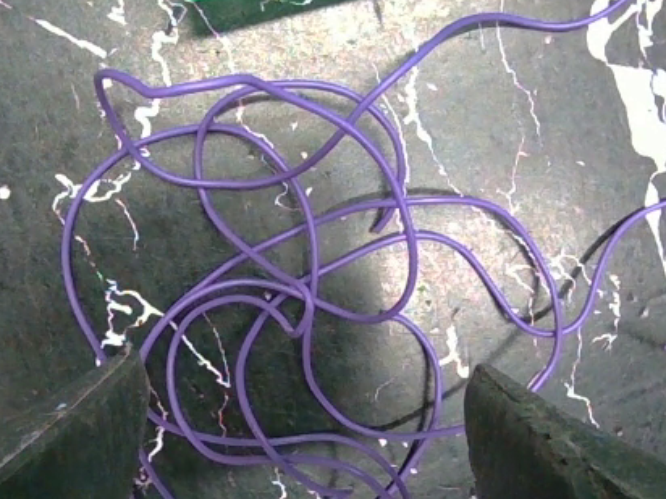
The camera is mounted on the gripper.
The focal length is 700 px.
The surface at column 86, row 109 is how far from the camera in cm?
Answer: 17.0cm
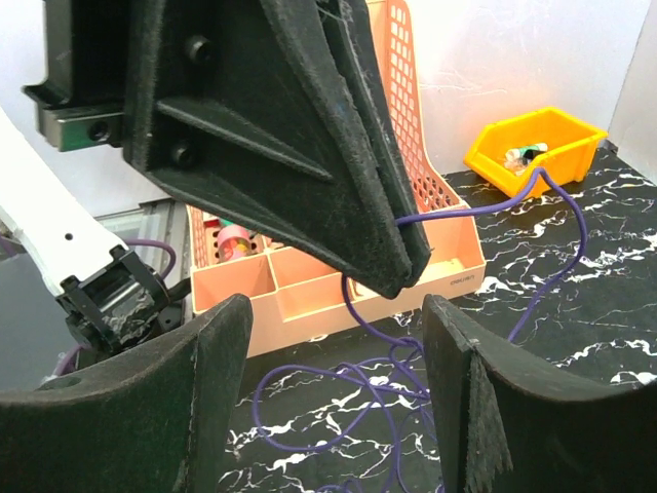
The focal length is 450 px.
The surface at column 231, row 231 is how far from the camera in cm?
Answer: 59.6cm
